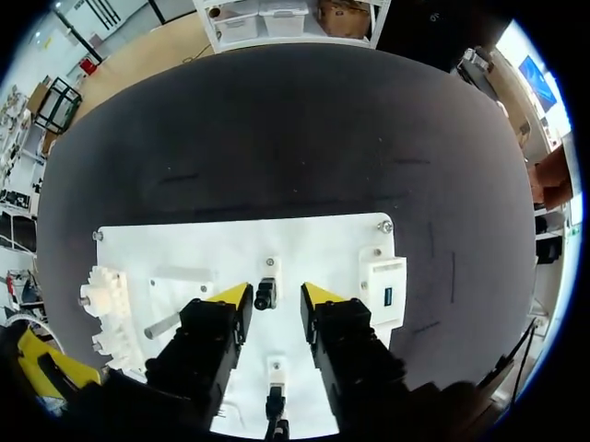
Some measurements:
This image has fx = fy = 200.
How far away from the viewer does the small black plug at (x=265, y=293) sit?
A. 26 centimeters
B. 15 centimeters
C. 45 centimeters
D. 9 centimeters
D
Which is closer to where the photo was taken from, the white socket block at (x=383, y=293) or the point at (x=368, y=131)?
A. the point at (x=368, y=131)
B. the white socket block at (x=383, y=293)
B
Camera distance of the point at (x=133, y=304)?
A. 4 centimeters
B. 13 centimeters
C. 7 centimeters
B
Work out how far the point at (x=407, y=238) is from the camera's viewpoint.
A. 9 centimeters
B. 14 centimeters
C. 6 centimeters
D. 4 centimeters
B
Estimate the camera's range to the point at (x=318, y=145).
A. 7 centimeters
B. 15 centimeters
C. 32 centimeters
B
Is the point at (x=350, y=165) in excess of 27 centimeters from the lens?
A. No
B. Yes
A
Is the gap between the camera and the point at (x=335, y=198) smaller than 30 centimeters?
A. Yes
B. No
A
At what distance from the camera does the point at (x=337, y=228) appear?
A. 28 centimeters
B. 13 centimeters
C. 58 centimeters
B
